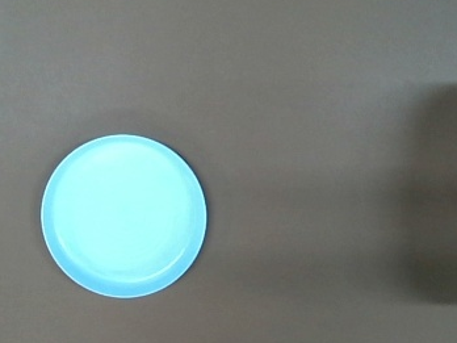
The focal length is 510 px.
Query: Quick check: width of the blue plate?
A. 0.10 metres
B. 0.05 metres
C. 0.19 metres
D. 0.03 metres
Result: C. 0.19 metres
